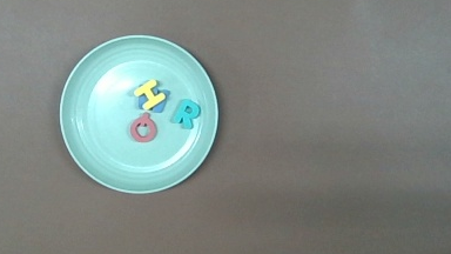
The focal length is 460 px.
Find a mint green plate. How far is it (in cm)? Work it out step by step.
Position in the image: (100, 108)
Edge pixels: (83, 58), (194, 169)
Size in pixels = sqrt((194 - 83)^2 + (169 - 58)^2) = 157 px
Actual size: about 19.9 cm
Distance from the camera = focal length * actual size / size in pixels = 460 * 19.9 / 157 = 58.3 cm
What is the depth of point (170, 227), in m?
0.608
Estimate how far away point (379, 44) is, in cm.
59.2
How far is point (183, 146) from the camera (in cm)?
59.4
